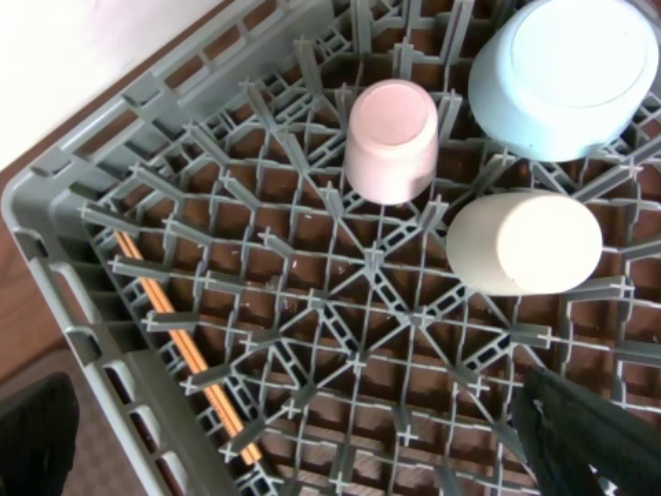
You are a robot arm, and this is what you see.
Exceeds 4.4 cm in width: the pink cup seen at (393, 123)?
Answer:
Yes
